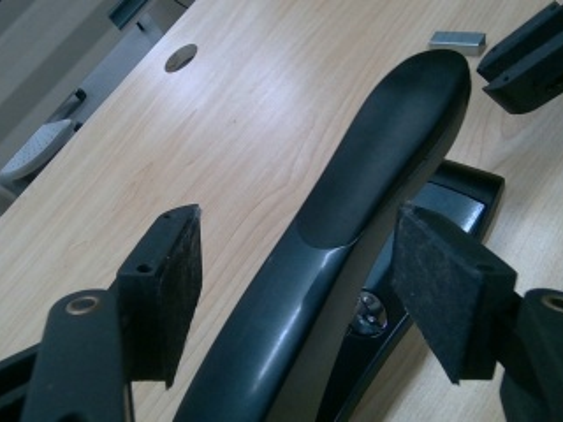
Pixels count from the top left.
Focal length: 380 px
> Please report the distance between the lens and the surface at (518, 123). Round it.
24 centimetres
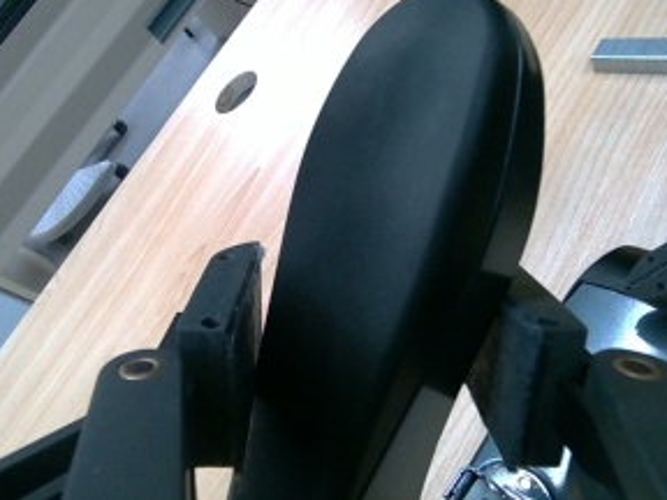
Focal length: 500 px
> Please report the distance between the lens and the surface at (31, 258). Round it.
168 centimetres
